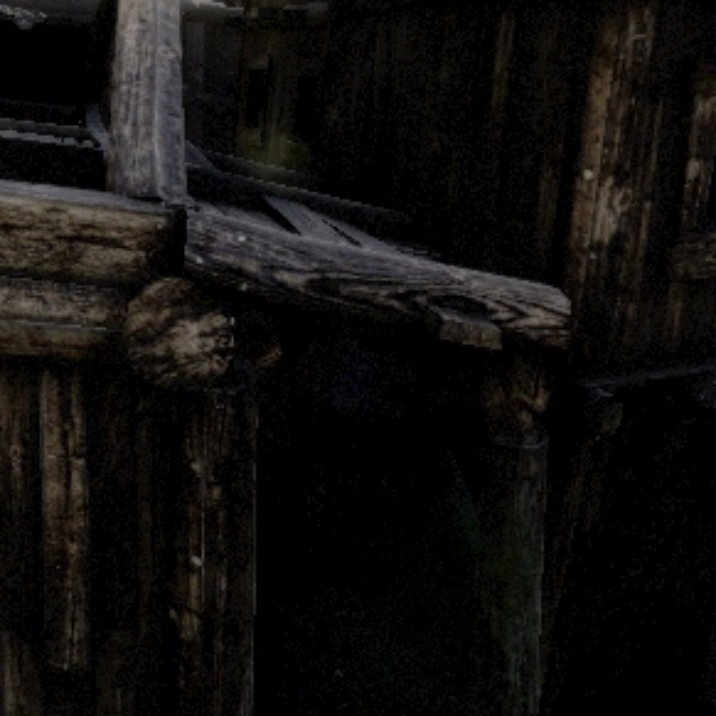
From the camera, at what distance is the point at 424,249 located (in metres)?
6.57

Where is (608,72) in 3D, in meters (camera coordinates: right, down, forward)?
(1.63, -1.88, 5.05)

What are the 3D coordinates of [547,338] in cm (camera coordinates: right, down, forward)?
(112, -15, 484)

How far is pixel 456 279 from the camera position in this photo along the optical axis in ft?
14.9

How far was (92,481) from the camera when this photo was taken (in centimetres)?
419

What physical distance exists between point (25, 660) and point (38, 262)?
2.18 metres

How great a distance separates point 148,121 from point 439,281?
76.8 inches

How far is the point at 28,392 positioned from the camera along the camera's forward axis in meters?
3.93

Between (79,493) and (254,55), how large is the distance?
9.87 meters

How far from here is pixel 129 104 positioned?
15.1 feet

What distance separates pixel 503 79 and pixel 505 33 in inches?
14.2

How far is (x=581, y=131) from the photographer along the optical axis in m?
5.26

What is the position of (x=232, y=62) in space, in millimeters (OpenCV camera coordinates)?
(-3603, -8472, 21349)

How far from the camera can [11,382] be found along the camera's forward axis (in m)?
3.89

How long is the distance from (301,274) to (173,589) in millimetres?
1905

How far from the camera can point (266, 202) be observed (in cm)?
592

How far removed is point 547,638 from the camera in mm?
6252
